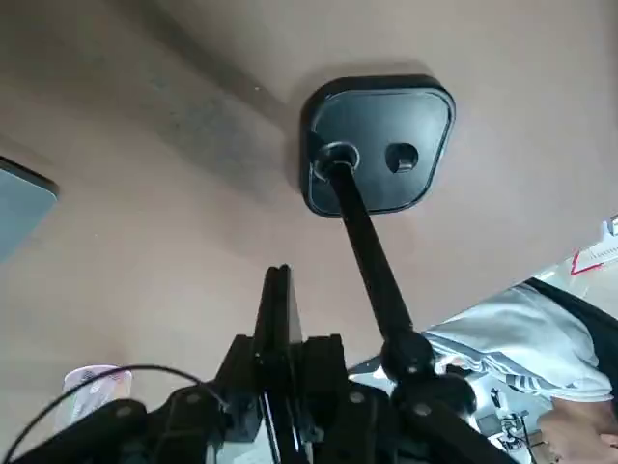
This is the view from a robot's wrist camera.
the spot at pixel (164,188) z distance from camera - 30.5 centimeters
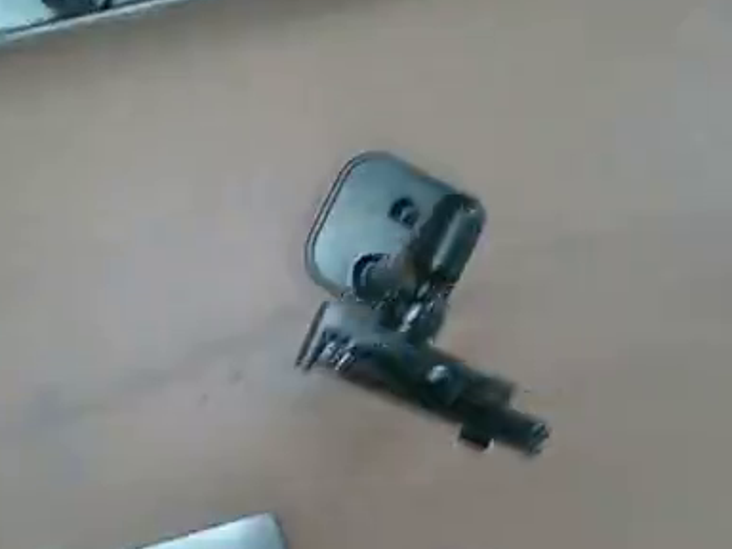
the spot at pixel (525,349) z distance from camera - 63.3 centimeters
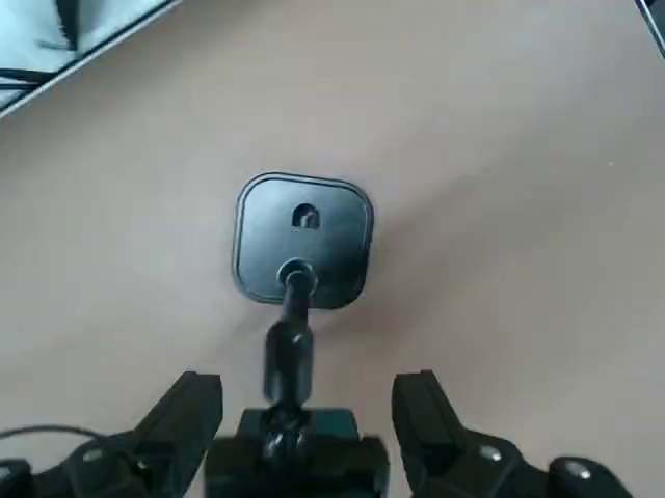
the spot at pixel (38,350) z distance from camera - 37.8 centimeters
